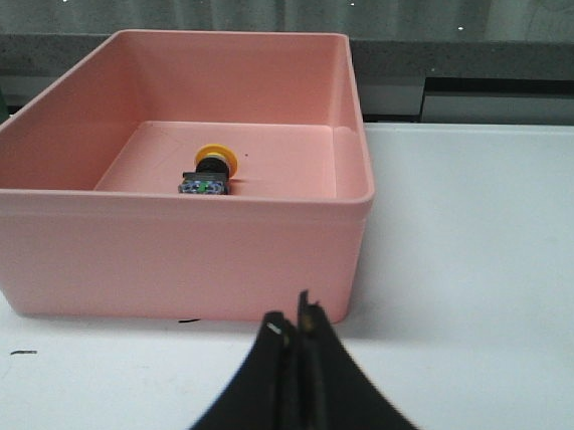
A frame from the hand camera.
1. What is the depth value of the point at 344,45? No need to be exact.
49 cm
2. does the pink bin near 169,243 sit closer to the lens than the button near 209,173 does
Yes
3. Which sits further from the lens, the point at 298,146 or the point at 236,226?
The point at 298,146
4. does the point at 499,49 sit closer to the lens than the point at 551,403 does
No
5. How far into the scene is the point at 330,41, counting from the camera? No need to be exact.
51 cm
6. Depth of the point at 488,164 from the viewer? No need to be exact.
50 cm
